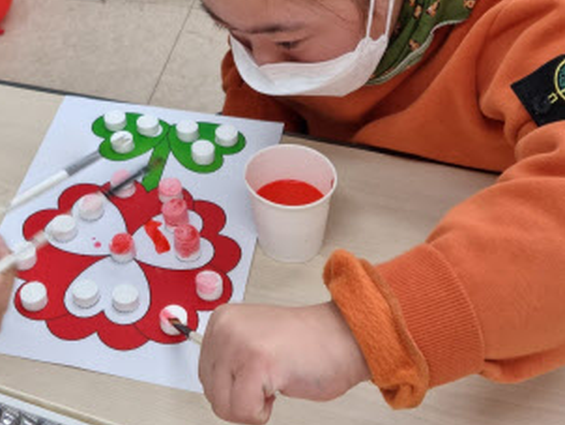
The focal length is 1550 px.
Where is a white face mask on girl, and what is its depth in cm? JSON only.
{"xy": [320, 72], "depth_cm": 112.0}
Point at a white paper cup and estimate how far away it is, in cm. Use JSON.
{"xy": [290, 219], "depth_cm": 103.6}
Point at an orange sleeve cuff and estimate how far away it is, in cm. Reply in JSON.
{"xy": [408, 321], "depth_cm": 91.8}
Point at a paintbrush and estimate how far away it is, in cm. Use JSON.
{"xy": [2, 261], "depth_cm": 97.7}
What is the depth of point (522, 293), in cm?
92.9
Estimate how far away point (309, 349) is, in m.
0.920
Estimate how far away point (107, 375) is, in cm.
100.0
